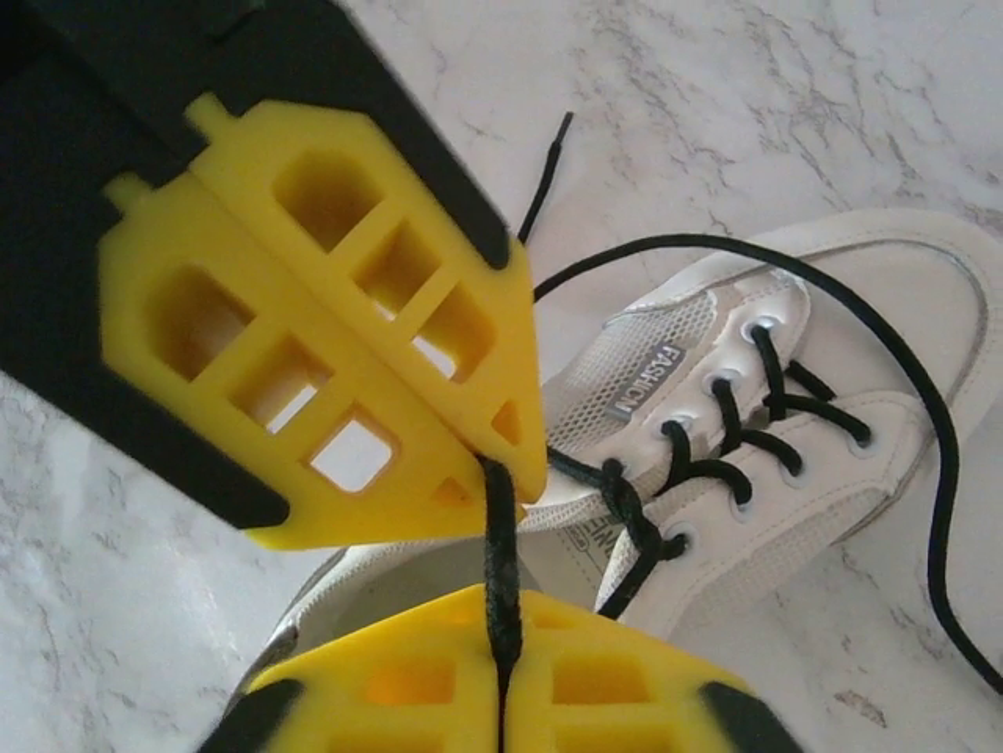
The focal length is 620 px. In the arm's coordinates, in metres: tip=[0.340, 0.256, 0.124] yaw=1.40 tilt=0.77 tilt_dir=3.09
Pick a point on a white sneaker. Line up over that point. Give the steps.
White sneaker: at (677, 369)
Going straight down, the gripper lands at: (545, 607)
Error right in the picture ≈ 0.038 m
Error up in the picture ≈ 0.058 m
Picture right, in the arm's axes = (cos(yaw), sin(yaw)) = (cos(1.40), sin(1.40)) = (0.170, 0.985)
Picture up, in the arm's axes = (-sin(yaw), cos(yaw)) = (-0.985, 0.170)
Move = error right × picture right + error up × picture up = 0.038 × (0.170, 0.985) + 0.058 × (-0.985, 0.170) = (-0.051, 0.047) m
Goal = tip + move = (0.340, 0.256) + (-0.051, 0.047) = (0.289, 0.303) m
Length of the move = √((-0.051)² + 0.047²) = 0.069 m
Lined up to begin with (within 0.02 m)? 0.069 ≥ 0.02, so no
